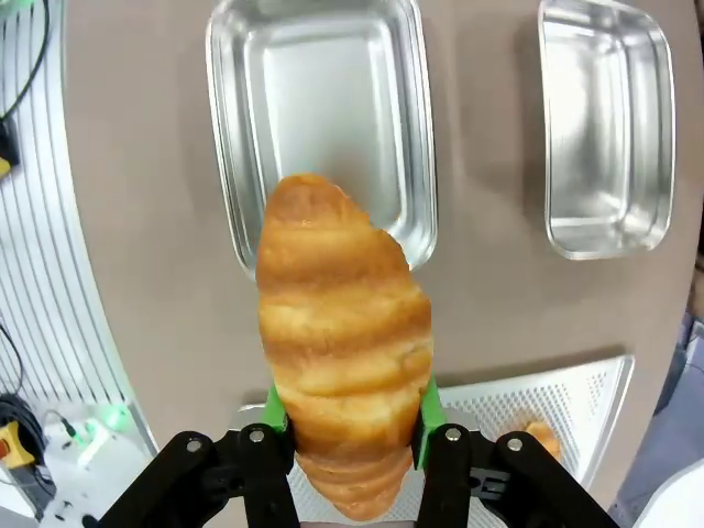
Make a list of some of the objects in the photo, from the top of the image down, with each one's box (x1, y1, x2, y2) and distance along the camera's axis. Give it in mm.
silver metal tray: [539, 0, 674, 260], 255 mm
silver metal tray: [206, 0, 437, 277], 260 mm
white perforated basket: [288, 355, 634, 528], 368 mm

